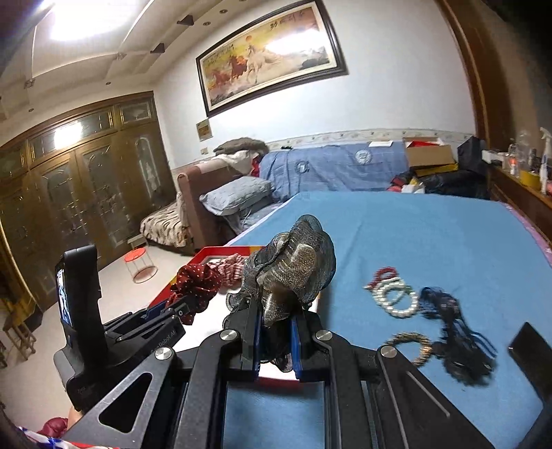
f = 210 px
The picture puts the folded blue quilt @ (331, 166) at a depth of 167 cm.
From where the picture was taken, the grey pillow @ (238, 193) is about 176 cm away.
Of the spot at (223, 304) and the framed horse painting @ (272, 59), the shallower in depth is the spot at (223, 304).
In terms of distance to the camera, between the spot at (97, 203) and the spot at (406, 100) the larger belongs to the spot at (97, 203).
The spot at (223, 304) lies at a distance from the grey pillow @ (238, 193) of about 153 cm.
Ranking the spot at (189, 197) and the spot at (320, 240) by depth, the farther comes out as the spot at (189, 197).
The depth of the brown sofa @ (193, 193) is 174 cm.
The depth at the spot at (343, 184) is 162 cm.
